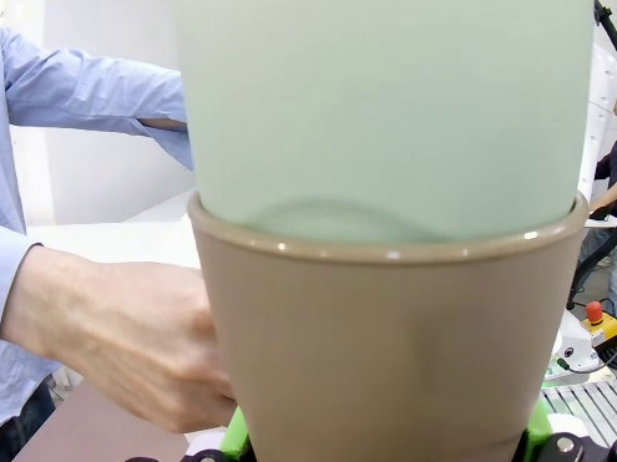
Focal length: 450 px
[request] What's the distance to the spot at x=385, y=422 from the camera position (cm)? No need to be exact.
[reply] Around 7cm
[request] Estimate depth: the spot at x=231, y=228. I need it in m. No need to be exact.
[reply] Around 0.07m
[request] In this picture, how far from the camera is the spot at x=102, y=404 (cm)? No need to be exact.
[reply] Around 55cm
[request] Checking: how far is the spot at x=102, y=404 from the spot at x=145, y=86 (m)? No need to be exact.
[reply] Around 0.43m
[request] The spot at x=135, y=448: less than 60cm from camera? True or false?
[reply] True
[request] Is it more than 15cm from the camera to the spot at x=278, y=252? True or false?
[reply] False
